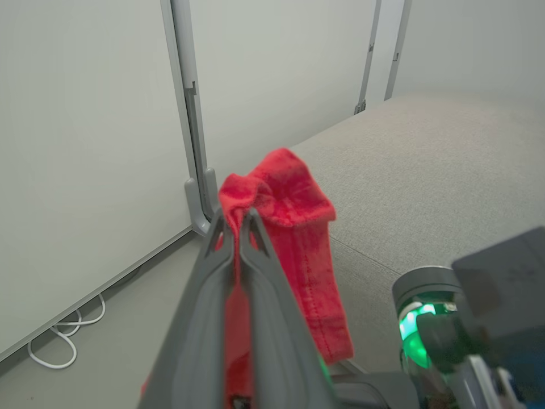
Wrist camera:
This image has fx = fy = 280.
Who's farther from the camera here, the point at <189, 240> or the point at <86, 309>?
the point at <189, 240>
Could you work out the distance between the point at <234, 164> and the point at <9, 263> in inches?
25.5 inches
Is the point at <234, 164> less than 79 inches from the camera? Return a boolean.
true
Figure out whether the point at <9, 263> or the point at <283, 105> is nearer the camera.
the point at <9, 263>
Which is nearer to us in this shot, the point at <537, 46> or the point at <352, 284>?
the point at <352, 284>
